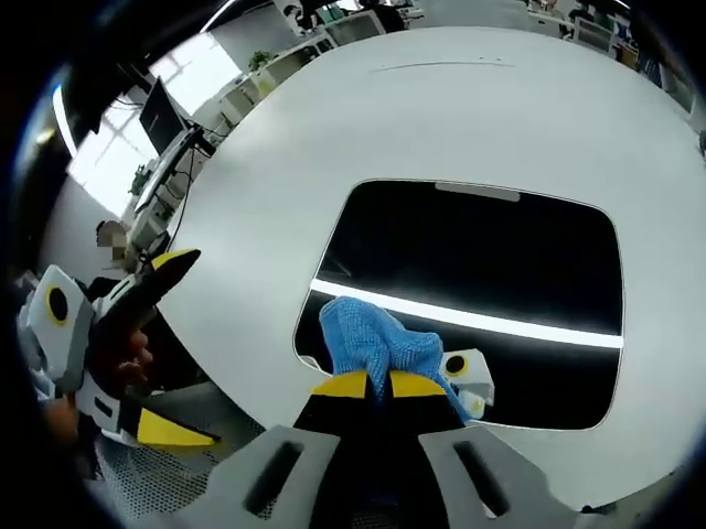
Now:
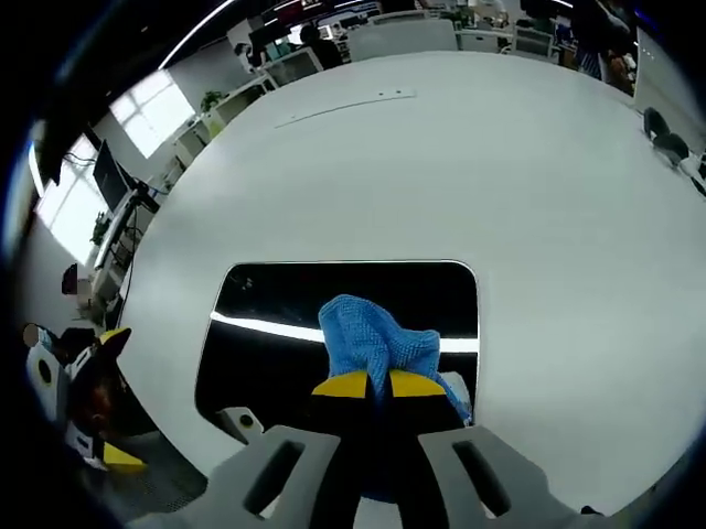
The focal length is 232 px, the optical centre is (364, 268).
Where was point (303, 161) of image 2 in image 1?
[422, 100]
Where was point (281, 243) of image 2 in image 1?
[426, 165]
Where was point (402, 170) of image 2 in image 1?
[531, 125]
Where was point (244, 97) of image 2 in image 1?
[295, 58]
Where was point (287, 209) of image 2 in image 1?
[421, 138]
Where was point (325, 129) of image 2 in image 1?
[433, 78]
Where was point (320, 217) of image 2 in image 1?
[466, 149]
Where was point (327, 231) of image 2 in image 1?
[479, 162]
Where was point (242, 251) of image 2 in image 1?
[369, 171]
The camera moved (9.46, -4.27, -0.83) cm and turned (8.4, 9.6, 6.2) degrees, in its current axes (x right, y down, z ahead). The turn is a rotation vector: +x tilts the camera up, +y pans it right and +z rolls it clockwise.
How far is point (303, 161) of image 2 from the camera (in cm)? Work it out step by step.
In image 1: (422, 100)
Lens distortion: too large to triangulate
Estimated depth ≈ 29.0 cm
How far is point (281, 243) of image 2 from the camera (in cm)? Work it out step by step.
In image 1: (426, 165)
Lens distortion: too large to triangulate
Estimated depth ≈ 21.6 cm
